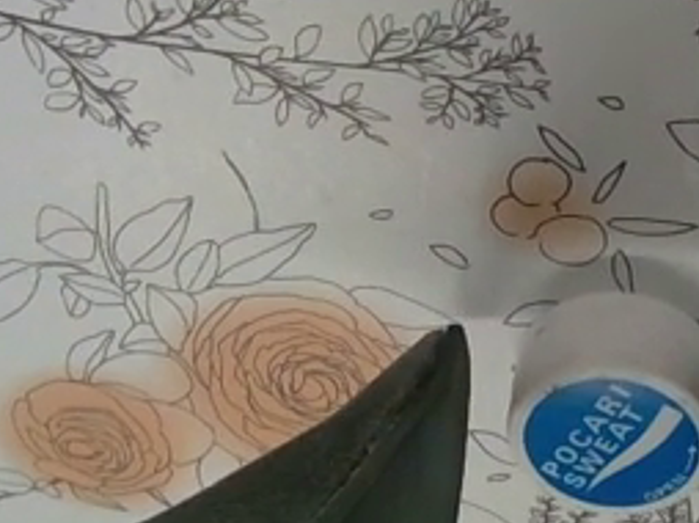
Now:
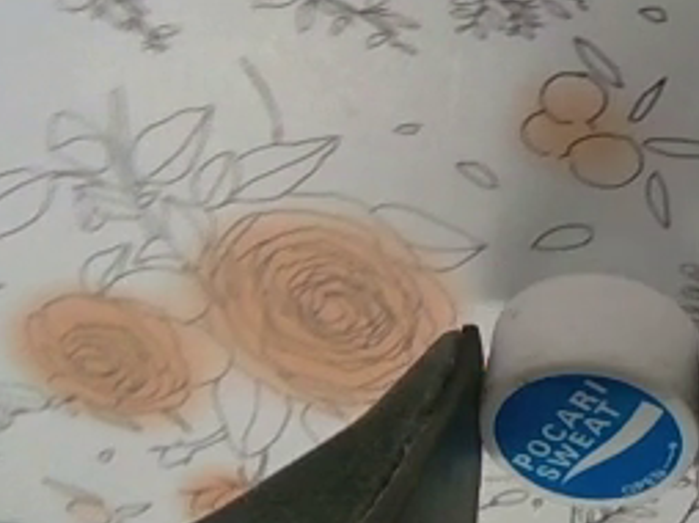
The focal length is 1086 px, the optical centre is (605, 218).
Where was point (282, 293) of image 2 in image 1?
[262, 373]
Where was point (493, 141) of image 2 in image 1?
[464, 224]
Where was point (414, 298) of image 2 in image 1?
hidden
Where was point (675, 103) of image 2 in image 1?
[635, 184]
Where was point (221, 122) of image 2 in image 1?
[202, 212]
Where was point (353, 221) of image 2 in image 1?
[331, 303]
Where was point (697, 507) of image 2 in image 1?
out of view
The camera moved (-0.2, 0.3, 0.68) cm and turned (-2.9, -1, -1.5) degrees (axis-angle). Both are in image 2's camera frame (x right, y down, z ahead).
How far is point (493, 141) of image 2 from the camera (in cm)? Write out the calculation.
In image 1: (464, 224)
Lens distortion: small
Corrected for the turn = (464, 224) rotated by (2.9, 1, 1.5) degrees = (484, 166)
Disparity in y = 166 - 141 = 25 px
Pixels from centre = 166 - 218 = -52 px
Depth = (focal length * move down - pixels from centre * move ahead) / disparity = (1086 * 0.3 - (-52) * 0.68) / 25 = (325.8 - (-35.36)) / 25 = 361.16 / 25 = 14.4 cm
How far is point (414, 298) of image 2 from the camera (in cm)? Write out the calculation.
In image 1: hidden, so can't triangulate
Depth: about 15.9 cm
